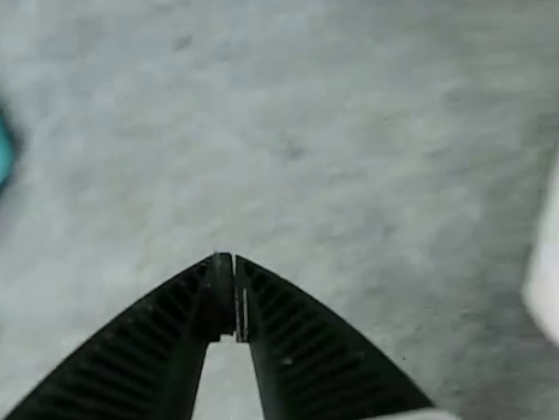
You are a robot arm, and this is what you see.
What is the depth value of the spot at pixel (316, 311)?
11.0 centimeters
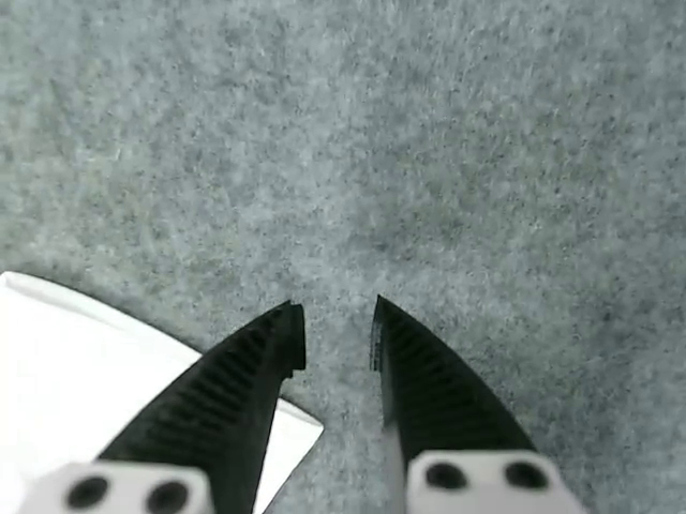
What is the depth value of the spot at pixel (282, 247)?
14.8 centimeters
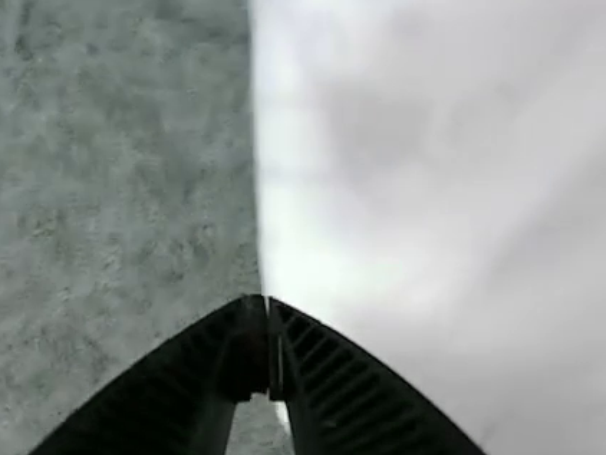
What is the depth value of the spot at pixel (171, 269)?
19.6 centimeters
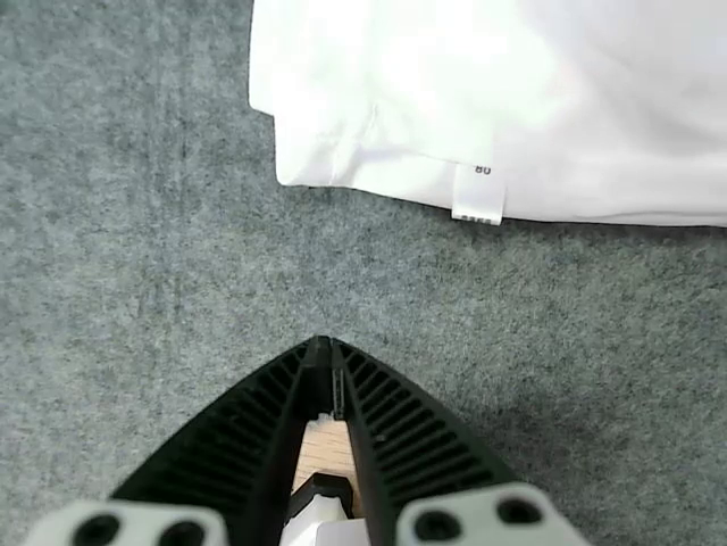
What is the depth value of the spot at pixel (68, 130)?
16.3 centimeters
